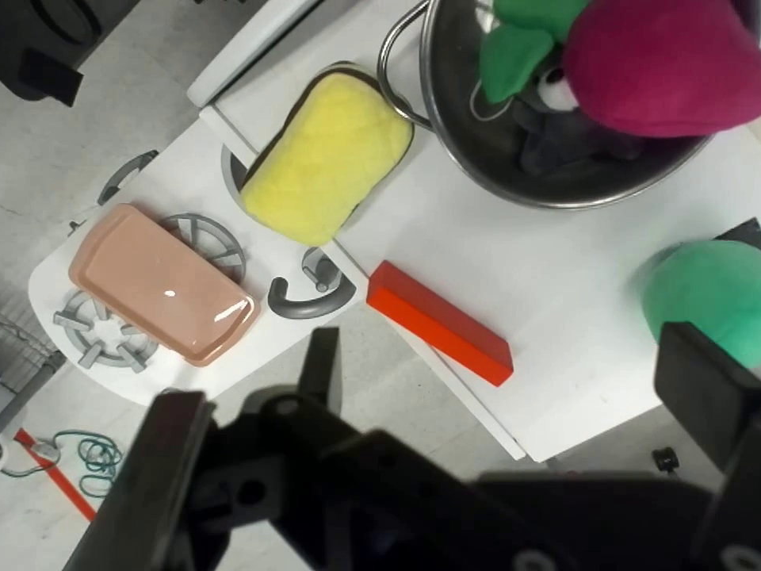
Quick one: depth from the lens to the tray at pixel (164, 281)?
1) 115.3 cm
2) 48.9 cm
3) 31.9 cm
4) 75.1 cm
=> 4
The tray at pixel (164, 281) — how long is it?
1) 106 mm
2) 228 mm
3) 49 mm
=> 2
